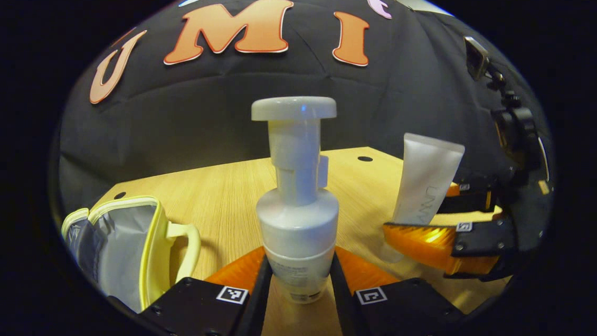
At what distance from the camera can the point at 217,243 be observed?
0.22 metres

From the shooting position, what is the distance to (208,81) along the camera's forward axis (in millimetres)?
376

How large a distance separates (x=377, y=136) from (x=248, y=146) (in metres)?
0.58

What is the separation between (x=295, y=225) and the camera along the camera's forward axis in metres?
0.07

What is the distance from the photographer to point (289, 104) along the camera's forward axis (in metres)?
0.06

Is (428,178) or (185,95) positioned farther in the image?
(185,95)

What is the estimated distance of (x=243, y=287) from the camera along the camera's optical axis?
0.231 ft

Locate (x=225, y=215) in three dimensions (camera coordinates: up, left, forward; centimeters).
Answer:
(-10.3, 14.3, 29.3)

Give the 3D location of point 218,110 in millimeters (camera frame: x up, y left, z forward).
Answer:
(195, 236, 434)

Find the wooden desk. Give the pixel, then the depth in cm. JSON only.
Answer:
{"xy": [218, 195], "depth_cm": 36.6}

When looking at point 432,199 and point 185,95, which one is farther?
point 185,95

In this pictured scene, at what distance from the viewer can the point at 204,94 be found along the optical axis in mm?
390

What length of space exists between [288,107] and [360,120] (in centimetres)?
67.1

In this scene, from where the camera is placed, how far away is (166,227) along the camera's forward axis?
0.18 meters

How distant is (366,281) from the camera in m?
0.07

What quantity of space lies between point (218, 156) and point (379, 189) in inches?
19.17

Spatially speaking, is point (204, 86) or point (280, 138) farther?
point (204, 86)

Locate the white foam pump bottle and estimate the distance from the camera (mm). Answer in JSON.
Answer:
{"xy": [297, 232], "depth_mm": 75}

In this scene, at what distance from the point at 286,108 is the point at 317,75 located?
54.4 centimetres

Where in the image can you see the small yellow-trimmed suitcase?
(123, 243)
